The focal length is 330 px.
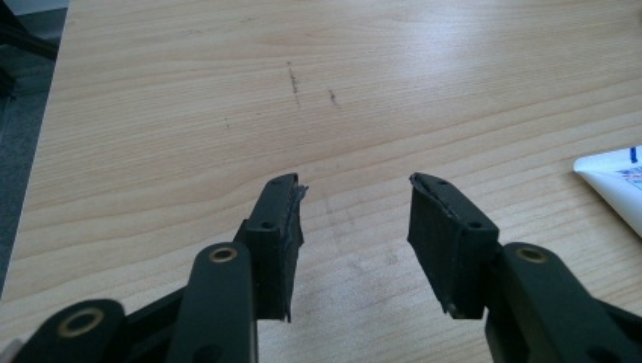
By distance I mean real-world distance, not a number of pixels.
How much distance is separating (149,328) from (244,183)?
0.107 m

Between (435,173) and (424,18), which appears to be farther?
(424,18)

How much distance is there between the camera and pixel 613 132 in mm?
179

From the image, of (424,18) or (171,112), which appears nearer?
(171,112)

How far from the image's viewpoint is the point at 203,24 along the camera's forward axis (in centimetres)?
23.9

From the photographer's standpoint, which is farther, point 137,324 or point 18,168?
point 18,168

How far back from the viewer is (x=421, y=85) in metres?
0.201

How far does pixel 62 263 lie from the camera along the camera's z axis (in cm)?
14.8

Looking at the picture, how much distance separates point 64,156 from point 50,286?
0.074 meters

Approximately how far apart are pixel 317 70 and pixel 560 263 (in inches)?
6.94

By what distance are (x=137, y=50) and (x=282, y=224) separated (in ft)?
0.700

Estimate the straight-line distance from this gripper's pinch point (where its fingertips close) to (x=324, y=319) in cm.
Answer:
5.9

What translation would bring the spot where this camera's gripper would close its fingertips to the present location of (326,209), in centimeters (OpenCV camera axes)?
(-0.7, 1.1, 4.8)

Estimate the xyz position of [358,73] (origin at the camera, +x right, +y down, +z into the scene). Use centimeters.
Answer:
(2.3, -6.9, 20.8)

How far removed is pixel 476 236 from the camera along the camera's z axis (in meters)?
0.073

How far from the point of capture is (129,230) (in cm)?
15.6

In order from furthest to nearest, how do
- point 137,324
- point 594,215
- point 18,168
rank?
point 18,168 > point 594,215 > point 137,324

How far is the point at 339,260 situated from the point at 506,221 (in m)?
0.081

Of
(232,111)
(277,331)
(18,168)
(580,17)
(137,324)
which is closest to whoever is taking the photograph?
(137,324)

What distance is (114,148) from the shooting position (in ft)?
0.597

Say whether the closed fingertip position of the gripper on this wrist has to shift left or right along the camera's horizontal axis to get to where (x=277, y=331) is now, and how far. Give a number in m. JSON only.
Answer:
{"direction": "left", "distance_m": 0.027}

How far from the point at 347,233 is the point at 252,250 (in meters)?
0.082

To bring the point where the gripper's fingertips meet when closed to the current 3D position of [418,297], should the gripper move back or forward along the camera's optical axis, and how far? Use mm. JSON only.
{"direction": "forward", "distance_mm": 25}

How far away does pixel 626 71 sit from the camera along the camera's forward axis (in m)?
0.203

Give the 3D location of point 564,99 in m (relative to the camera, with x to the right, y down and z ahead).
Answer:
(0.143, -0.049, 0.192)

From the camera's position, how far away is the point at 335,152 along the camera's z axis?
17.6 centimetres

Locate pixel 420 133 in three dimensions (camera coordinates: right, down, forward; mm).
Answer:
(55, -27, 181)
